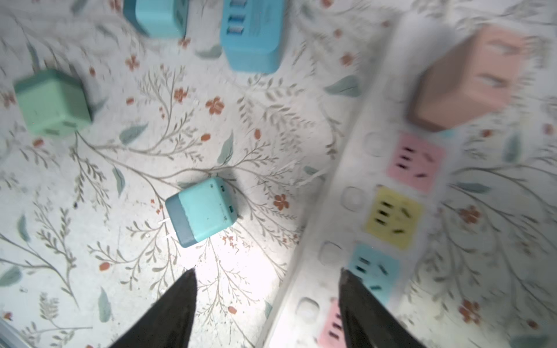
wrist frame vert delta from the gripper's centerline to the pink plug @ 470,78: up 81 mm
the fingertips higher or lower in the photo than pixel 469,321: higher
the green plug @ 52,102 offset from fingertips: left 183 mm / up 60 mm / forward 114 mm
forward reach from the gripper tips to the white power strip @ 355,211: 54 mm
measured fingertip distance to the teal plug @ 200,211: 83 mm
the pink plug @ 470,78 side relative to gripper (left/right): right
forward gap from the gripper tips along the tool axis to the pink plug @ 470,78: 45 mm
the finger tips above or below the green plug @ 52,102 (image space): below
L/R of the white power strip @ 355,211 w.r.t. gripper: right
